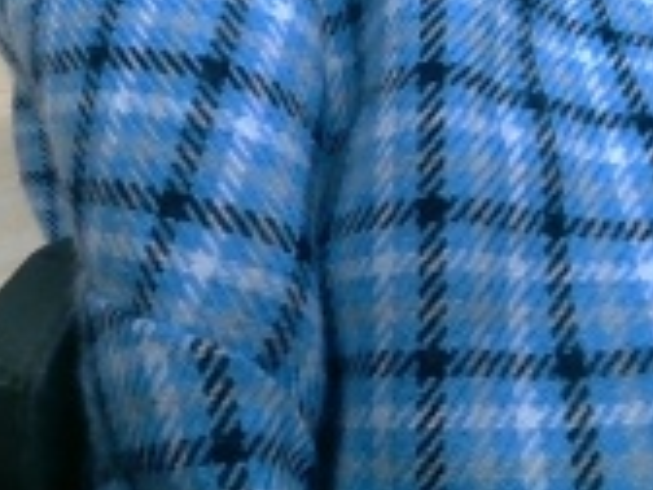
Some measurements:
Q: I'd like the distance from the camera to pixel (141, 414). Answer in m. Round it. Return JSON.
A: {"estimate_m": 0.07}
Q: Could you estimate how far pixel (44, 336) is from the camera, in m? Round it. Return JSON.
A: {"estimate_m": 0.08}
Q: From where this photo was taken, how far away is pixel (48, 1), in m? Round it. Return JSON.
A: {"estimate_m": 0.07}
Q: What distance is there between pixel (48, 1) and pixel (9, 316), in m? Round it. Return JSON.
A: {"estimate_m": 0.03}
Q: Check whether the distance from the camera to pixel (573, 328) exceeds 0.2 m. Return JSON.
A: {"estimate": false}
